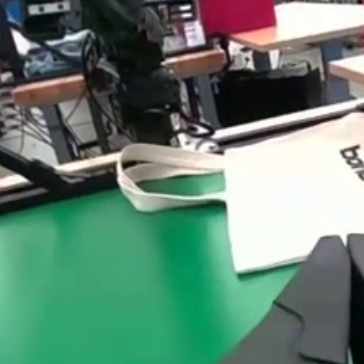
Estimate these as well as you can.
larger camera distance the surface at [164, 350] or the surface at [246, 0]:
The surface at [246, 0]
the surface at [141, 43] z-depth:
25.8 inches
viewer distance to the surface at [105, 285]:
20.7 inches
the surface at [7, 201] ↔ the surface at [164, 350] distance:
18.4 inches
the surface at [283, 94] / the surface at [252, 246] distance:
85.8 inches
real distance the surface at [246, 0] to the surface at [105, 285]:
89.1 inches
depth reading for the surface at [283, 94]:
101.9 inches
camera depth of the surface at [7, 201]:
31.6 inches
